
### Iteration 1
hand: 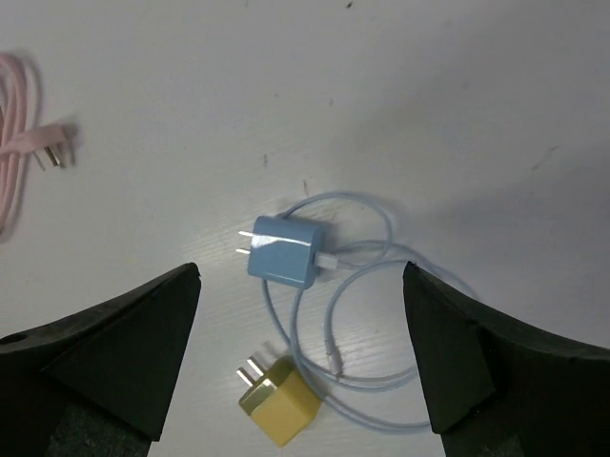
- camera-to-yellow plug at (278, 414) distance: 25.5 centimetres

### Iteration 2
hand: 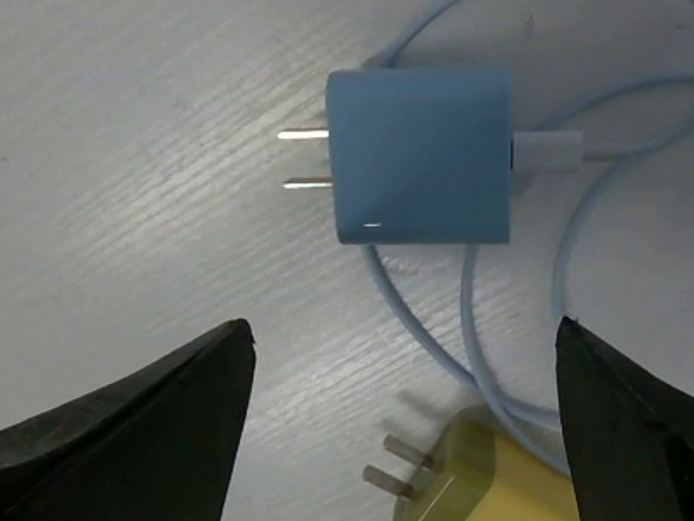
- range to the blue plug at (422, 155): 15.0 centimetres

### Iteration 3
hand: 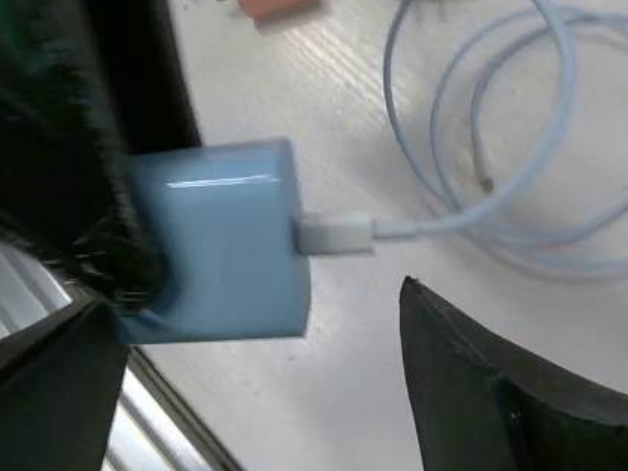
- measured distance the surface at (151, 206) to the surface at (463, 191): 21.1 centimetres
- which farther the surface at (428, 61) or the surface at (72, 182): the surface at (428, 61)
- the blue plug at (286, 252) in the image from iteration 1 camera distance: 24.1 centimetres
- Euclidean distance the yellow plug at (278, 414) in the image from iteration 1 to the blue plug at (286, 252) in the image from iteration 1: 11.3 centimetres

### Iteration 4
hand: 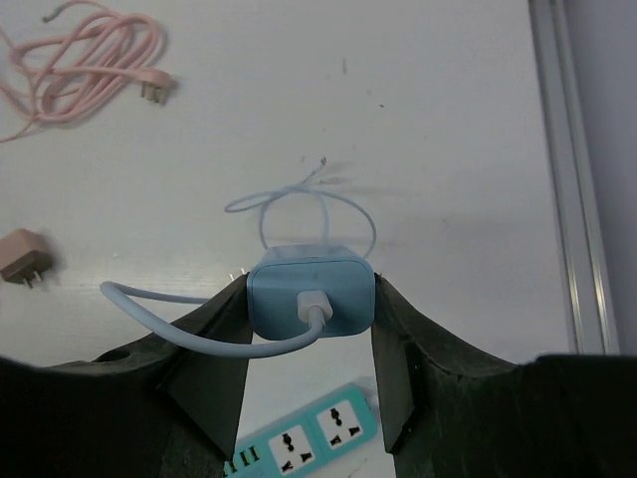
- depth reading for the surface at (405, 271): 42.6 centimetres
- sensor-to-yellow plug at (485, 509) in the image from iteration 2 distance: 18.3 centimetres
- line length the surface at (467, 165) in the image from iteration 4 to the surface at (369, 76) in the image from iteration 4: 16.3 centimetres
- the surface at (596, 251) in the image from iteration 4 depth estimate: 44.8 centimetres
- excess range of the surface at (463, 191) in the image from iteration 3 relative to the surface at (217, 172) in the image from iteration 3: 18.4 centimetres
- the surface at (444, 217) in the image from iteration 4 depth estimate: 44.1 centimetres
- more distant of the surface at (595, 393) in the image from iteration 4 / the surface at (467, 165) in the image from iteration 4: the surface at (467, 165) in the image from iteration 4
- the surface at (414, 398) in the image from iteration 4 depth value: 6.9 centimetres
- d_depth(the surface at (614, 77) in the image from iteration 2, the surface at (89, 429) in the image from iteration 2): 7.2 centimetres
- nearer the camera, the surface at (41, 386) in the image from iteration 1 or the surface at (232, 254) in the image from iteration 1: the surface at (41, 386) in the image from iteration 1
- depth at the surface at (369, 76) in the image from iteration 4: 48.4 centimetres
